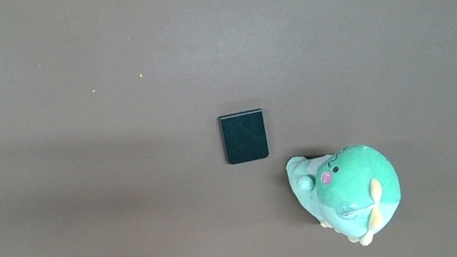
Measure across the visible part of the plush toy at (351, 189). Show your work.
Actual span: about 13.7 cm
Edges: (315, 158), (388, 220)
Span in pixels = sqrt((388 - 315)^2 + (220 - 158)^2) = 96 px
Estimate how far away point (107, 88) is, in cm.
60.1
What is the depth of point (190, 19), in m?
0.58
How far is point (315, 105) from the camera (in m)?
0.60
